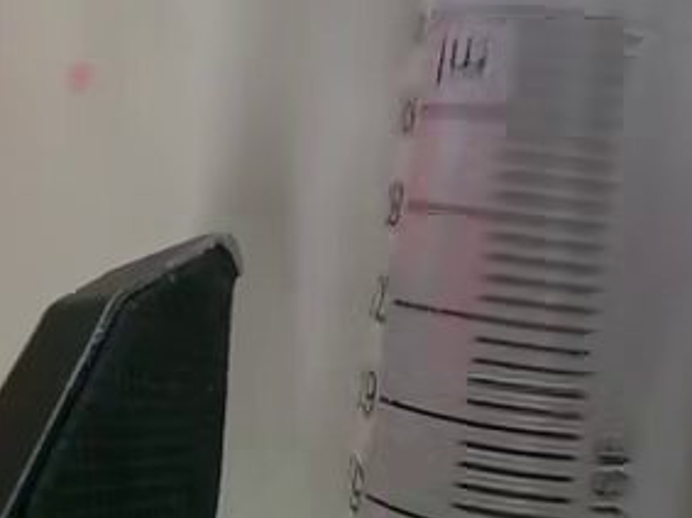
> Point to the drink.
Not in this picture.
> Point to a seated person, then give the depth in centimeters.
Not visible.
